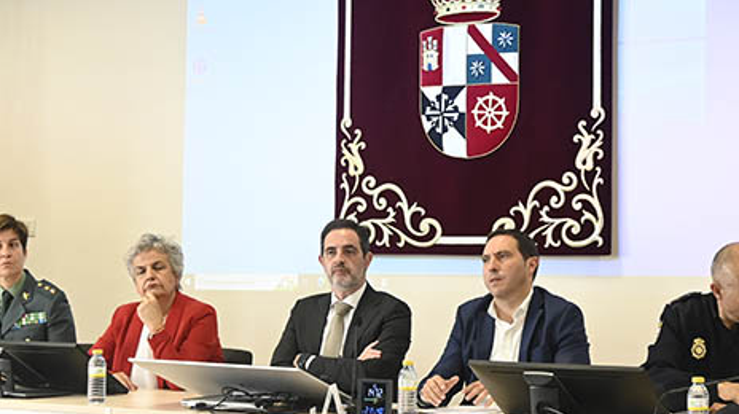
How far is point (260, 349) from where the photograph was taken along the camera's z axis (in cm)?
591

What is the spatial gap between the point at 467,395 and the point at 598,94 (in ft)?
5.52

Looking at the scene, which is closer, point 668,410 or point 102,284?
point 668,410

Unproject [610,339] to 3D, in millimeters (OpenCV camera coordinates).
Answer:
(967, 534, 5123)

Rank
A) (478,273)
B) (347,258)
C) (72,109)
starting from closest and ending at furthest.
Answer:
(347,258) → (478,273) → (72,109)

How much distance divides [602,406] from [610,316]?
2085mm

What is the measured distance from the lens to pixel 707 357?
4.05 meters

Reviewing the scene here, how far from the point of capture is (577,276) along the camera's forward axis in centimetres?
519

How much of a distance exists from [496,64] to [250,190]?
1330 millimetres

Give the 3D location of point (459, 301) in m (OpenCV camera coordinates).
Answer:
(0.38, 0.40, 5.45)

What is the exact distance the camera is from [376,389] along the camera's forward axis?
11.1ft

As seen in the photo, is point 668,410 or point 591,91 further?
point 591,91

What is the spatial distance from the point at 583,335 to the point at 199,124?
8.25 feet

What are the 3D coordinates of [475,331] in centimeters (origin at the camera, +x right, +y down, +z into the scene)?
(36, 43, 441)

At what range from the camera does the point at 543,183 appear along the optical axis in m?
5.23

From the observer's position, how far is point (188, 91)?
614 centimetres

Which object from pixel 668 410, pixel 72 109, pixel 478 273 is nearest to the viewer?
pixel 668 410

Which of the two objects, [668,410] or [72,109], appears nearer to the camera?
[668,410]

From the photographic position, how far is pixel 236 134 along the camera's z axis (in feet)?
19.7

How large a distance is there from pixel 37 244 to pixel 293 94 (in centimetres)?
160

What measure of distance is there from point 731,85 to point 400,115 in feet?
4.68

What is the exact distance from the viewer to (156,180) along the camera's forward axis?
6189 mm

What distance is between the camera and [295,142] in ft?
19.2
